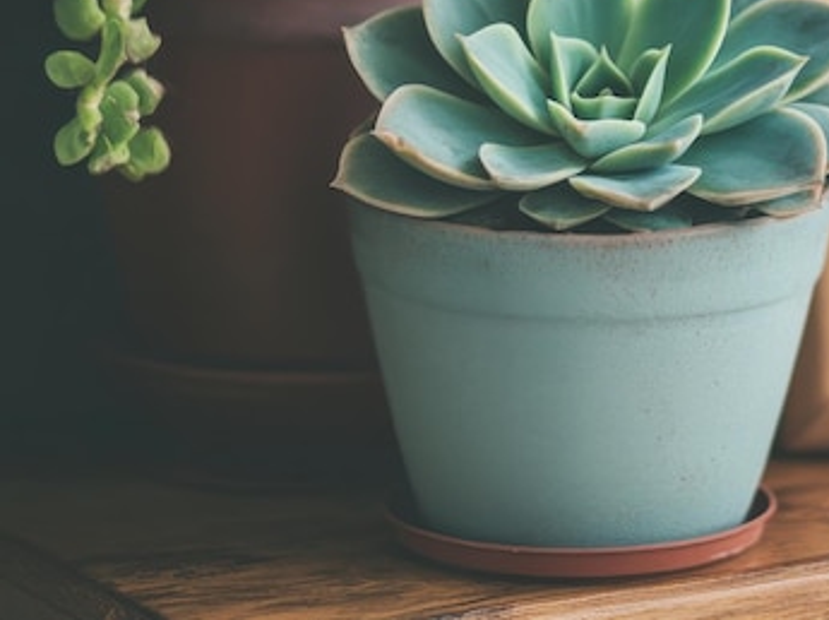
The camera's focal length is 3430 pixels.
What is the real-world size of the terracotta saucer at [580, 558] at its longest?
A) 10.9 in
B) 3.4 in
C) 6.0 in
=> B
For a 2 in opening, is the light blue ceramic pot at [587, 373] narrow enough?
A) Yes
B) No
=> B
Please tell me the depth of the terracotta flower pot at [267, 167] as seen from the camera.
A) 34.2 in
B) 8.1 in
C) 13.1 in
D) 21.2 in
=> A
